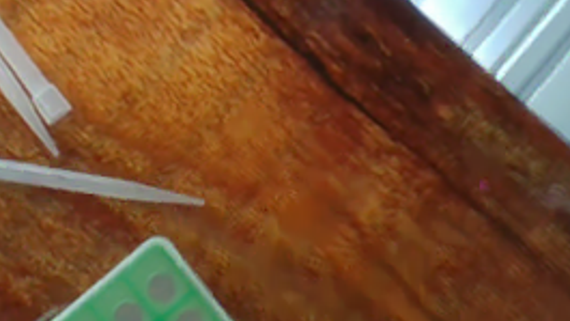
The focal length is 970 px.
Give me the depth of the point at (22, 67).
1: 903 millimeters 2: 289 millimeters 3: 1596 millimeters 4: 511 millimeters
4
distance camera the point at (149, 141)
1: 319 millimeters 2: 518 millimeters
2
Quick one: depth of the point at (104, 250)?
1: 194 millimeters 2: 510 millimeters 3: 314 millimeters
2
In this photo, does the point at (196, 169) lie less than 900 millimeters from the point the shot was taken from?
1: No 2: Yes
2
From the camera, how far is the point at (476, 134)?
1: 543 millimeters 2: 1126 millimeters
1
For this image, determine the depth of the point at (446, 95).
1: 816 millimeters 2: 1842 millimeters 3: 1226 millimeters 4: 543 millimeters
4
